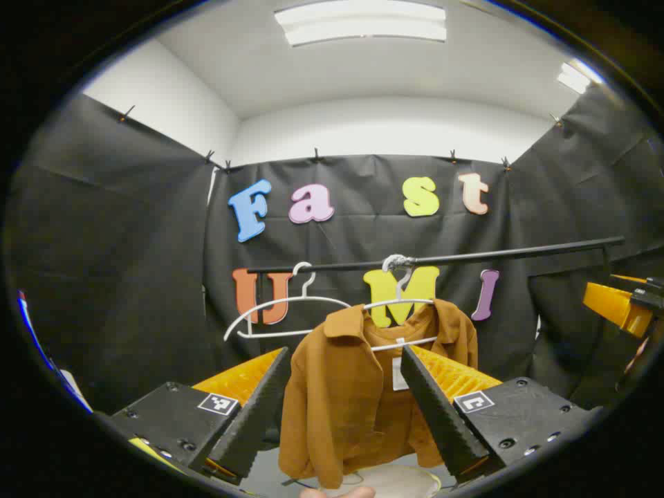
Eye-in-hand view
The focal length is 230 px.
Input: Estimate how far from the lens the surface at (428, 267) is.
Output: 81.7 centimeters
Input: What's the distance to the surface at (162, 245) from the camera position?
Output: 75.7 centimeters
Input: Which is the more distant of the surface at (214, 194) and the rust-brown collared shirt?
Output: the surface at (214, 194)
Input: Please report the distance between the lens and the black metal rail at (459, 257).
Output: 29.6 centimeters
